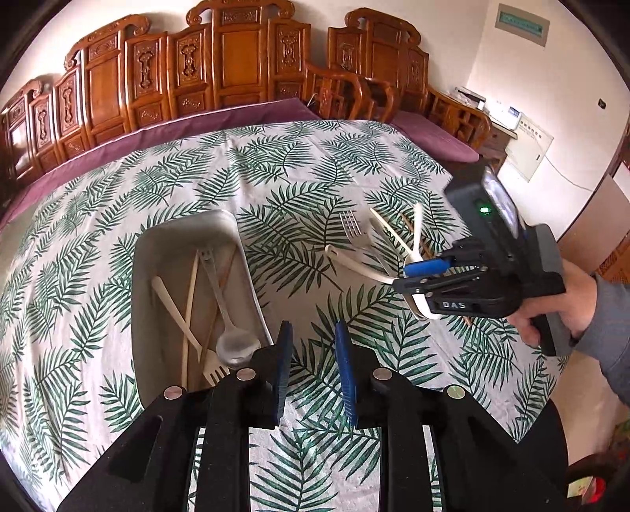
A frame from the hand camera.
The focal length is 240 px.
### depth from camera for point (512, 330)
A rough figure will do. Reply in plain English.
Relative to the camera, point (512, 330) sits at a depth of 27 cm.

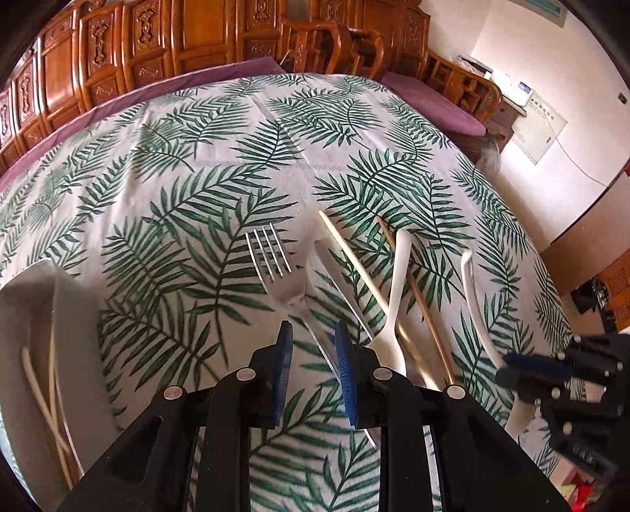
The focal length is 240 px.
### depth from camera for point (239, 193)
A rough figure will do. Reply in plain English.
Relative to the camera, point (239, 193) sits at a depth of 20 cm.

